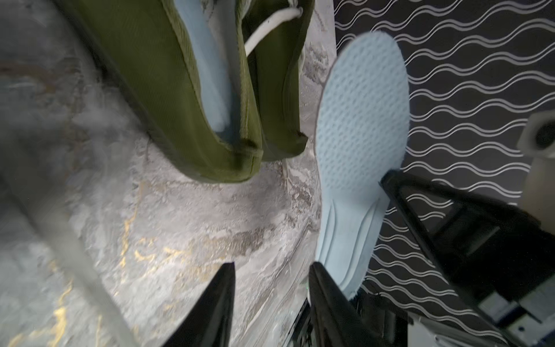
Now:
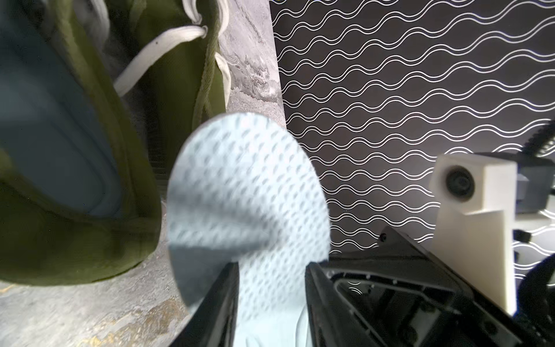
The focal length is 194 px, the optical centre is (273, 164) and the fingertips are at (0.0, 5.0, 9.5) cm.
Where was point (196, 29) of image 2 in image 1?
[294, 11]
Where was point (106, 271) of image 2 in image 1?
[232, 176]
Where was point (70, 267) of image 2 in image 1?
[213, 166]
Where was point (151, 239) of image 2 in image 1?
[258, 162]
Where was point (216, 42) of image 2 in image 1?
[309, 20]
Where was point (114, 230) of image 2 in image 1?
[236, 153]
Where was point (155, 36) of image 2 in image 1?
[267, 16]
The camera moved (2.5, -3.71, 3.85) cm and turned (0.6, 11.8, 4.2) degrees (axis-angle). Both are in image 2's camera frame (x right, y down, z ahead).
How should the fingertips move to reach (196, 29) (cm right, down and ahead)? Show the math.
Same point in image 1: (294, 11)
Lens distortion: small
With the camera's turn undone = (294, 11) rotated by (-0.6, -11.8, -4.2) degrees = (243, 14)
Shift in x = 243 - 196 = 47 px
Pixels from centre = 243 - 273 = -30 px
Depth = (focal length * move right - pixels from centre * move ahead) / shift = (194 * 2.5 - (-30) * 3.85) / 47 = (485 - (-115.5)) / 47 = 600.5 / 47 = 12.8 cm
Right of the camera ~ -5.1 cm
Down from the camera ~ -8.3 cm
From the fingertips = (right, down, depth) - fingertips = (-5.1, -8.3, 12.8) - (0.0, 5.0, 9.5) = (-5.1, -13.3, 3.3) cm
Between the fingers? no
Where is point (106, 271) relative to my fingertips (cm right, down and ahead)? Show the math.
Same point in image 1: (232, 176)
Lens distortion: small
With the camera's turn undone = (232, 176) rotated by (-0.6, -11.8, -4.2) degrees = (189, 184)
Shift in y = 184 - 271 = -87 px
Pixels from centre = 184 - 164 = 20 px
Depth = (focal length * move down - pixels from centre * move ahead) / shift = (194 * (-3.71) - 20 * 3.85) / (-87) = (-719.74 - 77) / (-87) = -796.74 / (-87) = 9.2 cm
Right of the camera ~ -7.9 cm
Down from the camera ~ 4.7 cm
From the fingertips = (right, down, depth) - fingertips = (-7.9, 4.7, 9.2) - (0.0, 5.0, 9.5) = (-7.9, -0.3, -0.3) cm
Between the fingers? no
